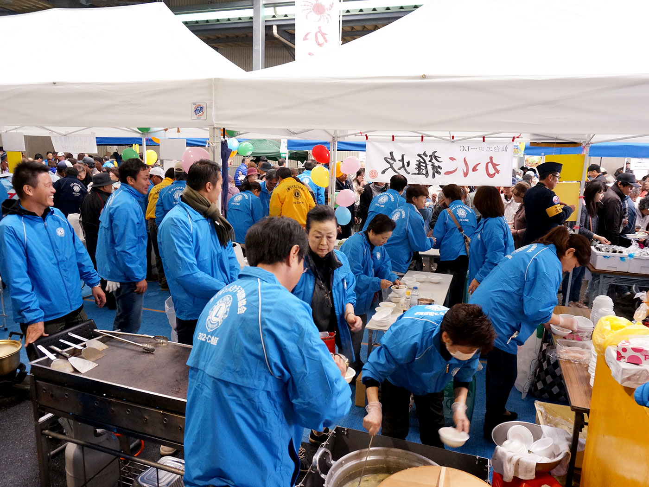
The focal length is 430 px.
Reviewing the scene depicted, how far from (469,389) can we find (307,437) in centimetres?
132

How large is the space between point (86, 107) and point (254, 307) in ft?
9.22

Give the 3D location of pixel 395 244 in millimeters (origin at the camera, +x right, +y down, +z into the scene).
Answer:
(870, 14, 5348)

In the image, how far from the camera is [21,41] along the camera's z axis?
4172 mm

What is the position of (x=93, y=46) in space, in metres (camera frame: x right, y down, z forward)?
(-2.08, -1.78, 3.92)

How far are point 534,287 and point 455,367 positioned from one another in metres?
1.05

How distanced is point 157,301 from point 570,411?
5371 millimetres

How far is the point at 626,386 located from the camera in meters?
1.59

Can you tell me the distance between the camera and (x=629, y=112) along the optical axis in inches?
95.0

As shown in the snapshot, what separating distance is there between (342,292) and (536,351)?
231 cm

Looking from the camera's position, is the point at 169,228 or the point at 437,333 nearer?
the point at 437,333

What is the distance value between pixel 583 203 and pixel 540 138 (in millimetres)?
1306

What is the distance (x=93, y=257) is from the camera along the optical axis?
6184 millimetres

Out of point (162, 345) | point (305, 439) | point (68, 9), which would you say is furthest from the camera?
point (68, 9)

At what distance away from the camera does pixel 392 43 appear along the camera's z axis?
124 inches

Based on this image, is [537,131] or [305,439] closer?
[537,131]

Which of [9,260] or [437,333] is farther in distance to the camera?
[9,260]

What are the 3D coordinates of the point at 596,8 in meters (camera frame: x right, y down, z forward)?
(1.92, -1.66, 3.07)

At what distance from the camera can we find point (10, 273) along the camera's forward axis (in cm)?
279

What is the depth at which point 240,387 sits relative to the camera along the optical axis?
1.37 metres

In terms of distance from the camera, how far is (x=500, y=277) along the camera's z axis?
3.04m

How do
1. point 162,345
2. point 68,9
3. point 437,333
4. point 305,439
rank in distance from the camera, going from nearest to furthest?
1. point 437,333
2. point 162,345
3. point 305,439
4. point 68,9

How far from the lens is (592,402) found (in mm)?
2080
